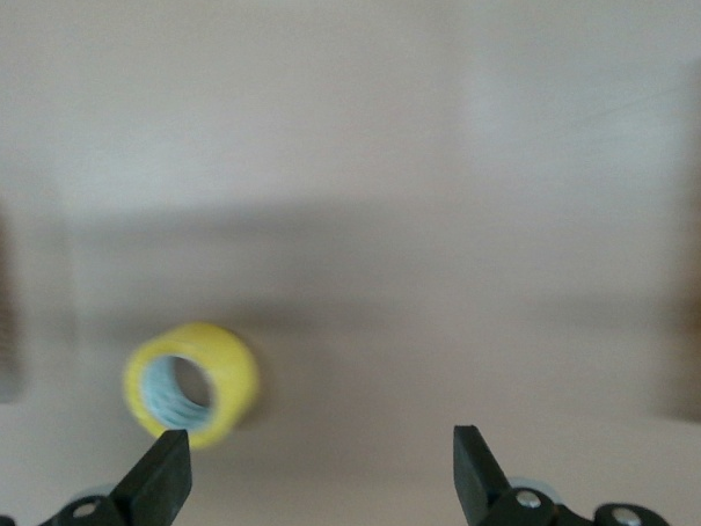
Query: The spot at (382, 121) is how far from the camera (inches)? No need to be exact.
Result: The depth is 15 inches.
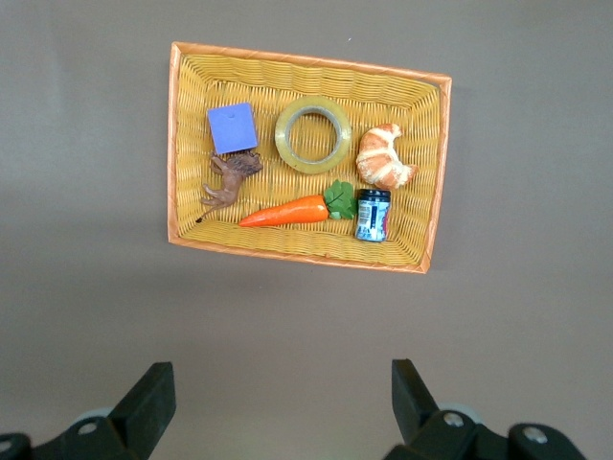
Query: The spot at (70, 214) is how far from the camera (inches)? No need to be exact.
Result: The depth is 23 inches.
